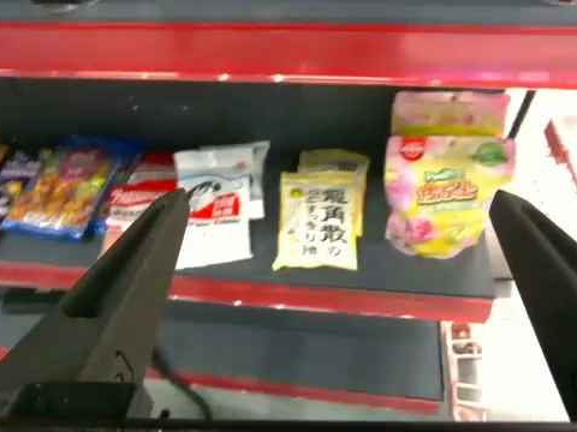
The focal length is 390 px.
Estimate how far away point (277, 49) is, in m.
0.28
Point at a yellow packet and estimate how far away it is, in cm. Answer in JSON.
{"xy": [319, 221], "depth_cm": 65.9}
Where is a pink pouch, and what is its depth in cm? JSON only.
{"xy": [451, 191], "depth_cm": 54.5}
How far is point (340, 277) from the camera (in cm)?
62.2
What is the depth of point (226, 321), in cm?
102.0
